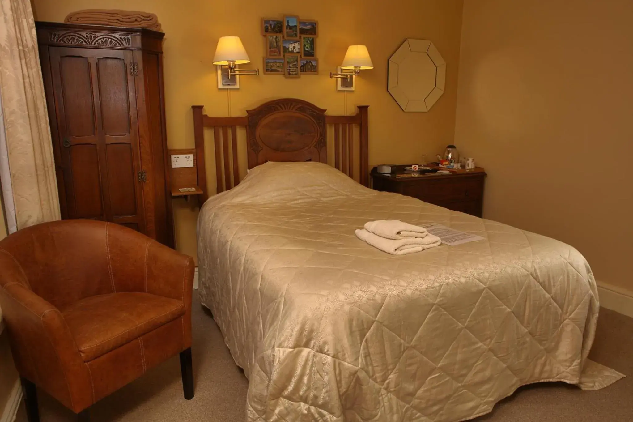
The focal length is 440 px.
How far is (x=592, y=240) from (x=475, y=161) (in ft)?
3.96

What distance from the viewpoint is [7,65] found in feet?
6.17

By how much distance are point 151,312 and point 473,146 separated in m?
3.16

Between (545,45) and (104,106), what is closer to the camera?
(104,106)

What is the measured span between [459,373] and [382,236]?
644 mm

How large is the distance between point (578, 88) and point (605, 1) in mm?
550

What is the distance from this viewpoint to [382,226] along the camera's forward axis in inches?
79.8

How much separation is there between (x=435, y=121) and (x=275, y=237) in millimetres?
2537

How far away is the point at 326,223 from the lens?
2.42 meters

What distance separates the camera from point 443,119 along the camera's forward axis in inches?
161

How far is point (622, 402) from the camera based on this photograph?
6.48 feet

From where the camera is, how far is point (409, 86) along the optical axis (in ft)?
12.7

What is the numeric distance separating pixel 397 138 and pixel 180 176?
1.91 metres

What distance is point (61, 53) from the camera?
2441mm

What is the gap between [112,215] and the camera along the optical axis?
2717 mm

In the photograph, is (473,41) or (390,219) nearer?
(390,219)

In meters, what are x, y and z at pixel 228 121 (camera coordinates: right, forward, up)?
(-0.64, 3.23, 0.65)

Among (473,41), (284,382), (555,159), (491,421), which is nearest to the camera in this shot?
(284,382)

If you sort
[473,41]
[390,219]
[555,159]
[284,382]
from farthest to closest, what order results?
[473,41] → [555,159] → [390,219] → [284,382]

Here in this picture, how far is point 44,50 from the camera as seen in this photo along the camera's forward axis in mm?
2402

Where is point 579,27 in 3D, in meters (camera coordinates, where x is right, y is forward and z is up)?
(1.79, 3.00, 1.25)

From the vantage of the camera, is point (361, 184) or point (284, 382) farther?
point (361, 184)

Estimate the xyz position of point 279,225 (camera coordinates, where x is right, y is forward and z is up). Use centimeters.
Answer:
(-20, 236, -8)
